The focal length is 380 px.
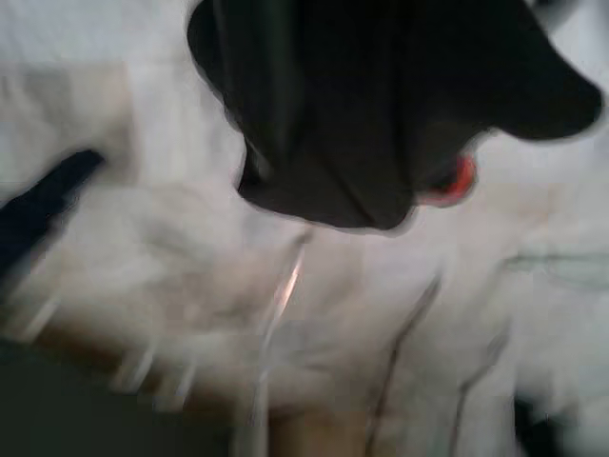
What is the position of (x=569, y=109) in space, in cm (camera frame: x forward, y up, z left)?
(10.1, 3.4, -7.2)

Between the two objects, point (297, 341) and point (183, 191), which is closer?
point (183, 191)

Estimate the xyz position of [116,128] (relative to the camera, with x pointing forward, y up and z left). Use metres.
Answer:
(0.902, 0.259, 0.453)

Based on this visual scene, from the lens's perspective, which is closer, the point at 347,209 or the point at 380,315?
the point at 347,209

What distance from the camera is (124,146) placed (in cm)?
93.1

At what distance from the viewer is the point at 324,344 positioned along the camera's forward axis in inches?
55.33

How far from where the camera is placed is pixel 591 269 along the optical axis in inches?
45.31

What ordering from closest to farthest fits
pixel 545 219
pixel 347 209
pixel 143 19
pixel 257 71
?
pixel 257 71, pixel 347 209, pixel 143 19, pixel 545 219

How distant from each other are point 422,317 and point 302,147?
4.194 ft

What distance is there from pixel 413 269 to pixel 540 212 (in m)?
0.378

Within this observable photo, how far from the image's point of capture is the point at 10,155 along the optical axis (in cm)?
96.6

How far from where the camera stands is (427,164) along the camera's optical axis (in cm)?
13.4

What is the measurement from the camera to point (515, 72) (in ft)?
0.334

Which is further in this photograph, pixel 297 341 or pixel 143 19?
pixel 297 341

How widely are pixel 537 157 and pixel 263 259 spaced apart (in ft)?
2.566

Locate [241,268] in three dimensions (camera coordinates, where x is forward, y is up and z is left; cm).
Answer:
(118.0, -10.2, 19.8)

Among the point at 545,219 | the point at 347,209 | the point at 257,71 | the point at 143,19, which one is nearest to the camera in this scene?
the point at 257,71

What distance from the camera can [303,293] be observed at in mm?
1238

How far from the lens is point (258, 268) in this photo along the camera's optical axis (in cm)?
118.0

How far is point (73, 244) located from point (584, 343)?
70.91 inches

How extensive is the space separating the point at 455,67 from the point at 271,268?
108.5 cm

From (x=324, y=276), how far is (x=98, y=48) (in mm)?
825

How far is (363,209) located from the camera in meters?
0.165
